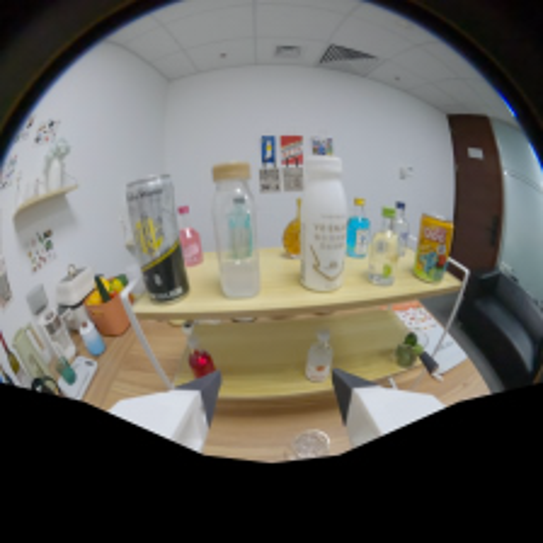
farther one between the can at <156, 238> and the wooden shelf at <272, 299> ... The wooden shelf
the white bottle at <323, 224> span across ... 4.6 cm
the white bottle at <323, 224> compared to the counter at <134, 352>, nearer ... The white bottle
